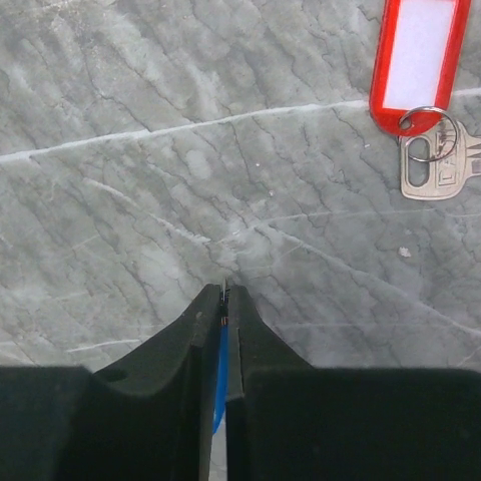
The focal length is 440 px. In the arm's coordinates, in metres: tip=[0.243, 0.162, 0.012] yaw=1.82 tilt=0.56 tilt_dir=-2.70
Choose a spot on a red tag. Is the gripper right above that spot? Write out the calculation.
Red tag: pixel (422, 30)
Spot straight below the gripper: (226, 285)
Gap right in the picture ≈ 0.057 m
Gap up in the picture ≈ 0.081 m
Picture right, in the arm's axes = (cos(yaw), sin(yaw)) = (cos(1.82), sin(1.82)) = (-0.247, 0.969)
Picture up, in the arm's axes = (-sin(yaw), cos(yaw)) = (-0.969, -0.247)
Move = gap right · picture right + gap up · picture up = 0.057 · (-0.247, 0.969) + 0.081 · (-0.969, -0.247) = (-0.093, 0.035) m
Target = tip + move = (0.243, 0.162) + (-0.093, 0.035) = (0.150, 0.197) m
Distance to move = √((-0.093)² + 0.035²) = 0.099 m
Lined up (within 0.02 m)? 0.099 ≥ 0.02, so no
